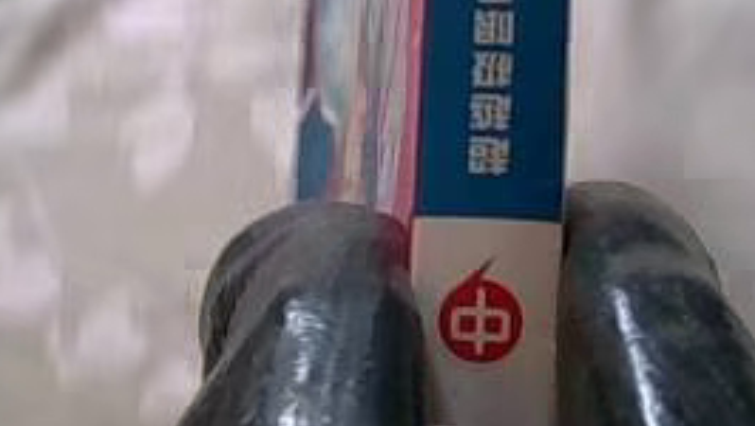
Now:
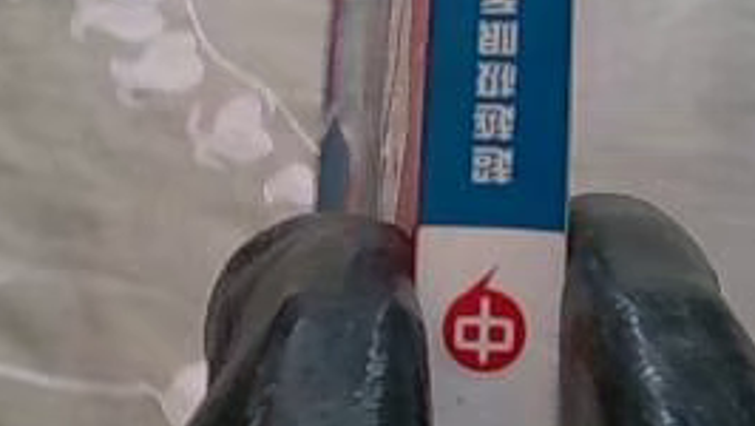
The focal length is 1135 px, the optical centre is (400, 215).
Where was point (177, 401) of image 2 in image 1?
out of view
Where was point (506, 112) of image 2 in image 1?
moved
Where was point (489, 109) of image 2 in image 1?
moved
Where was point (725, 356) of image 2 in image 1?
on the gripper
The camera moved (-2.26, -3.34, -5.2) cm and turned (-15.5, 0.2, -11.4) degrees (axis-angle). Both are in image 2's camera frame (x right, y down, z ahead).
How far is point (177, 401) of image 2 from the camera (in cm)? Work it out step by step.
Match in image 1: out of view, so can't triangulate
Estimated depth ≈ 29.0 cm
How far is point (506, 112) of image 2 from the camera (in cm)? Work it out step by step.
Match in image 1: it moved, so can't triangulate
Estimated depth ≈ 9.1 cm
